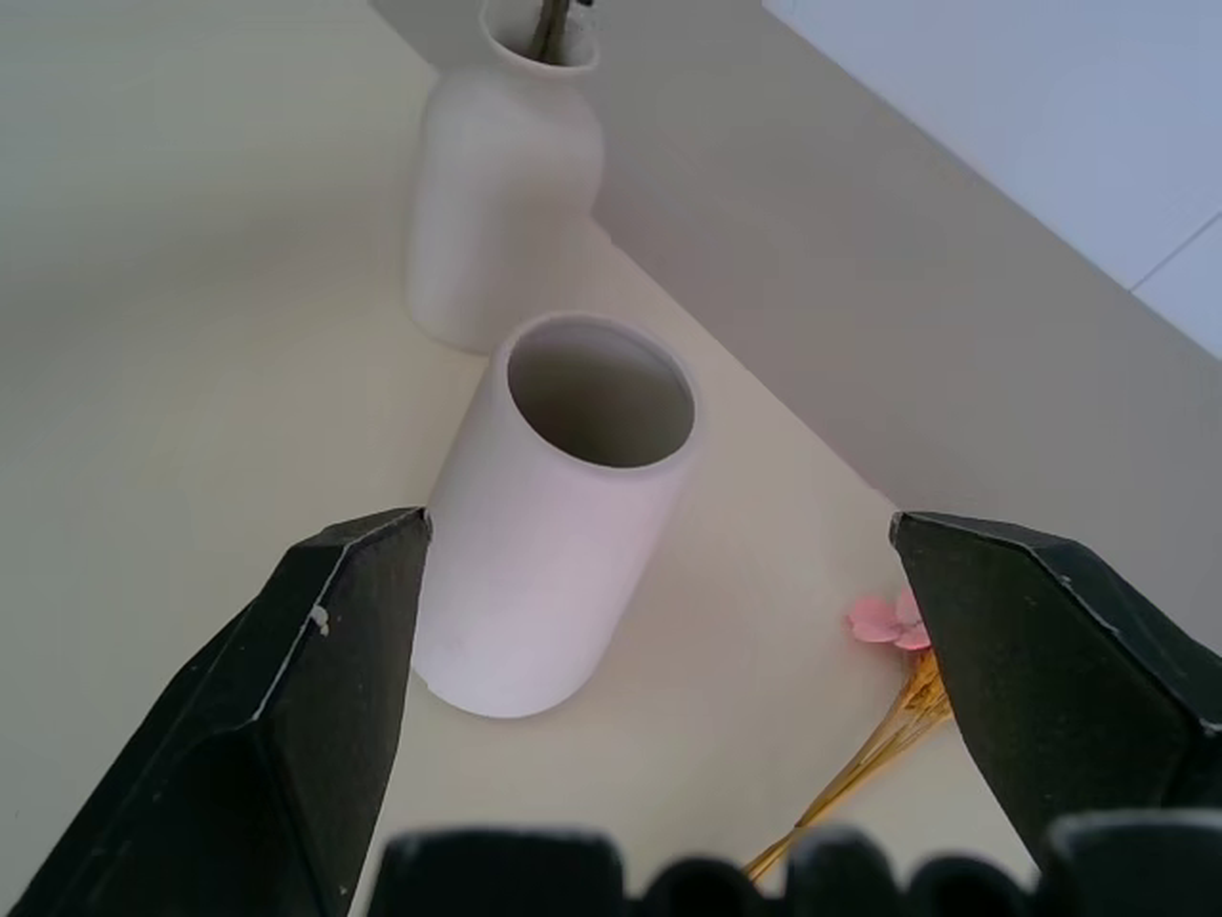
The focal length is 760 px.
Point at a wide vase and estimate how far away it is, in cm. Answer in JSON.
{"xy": [560, 505], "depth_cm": 19.3}
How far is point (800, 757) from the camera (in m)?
0.315
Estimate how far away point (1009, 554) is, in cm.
7.7
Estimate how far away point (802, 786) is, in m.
0.308
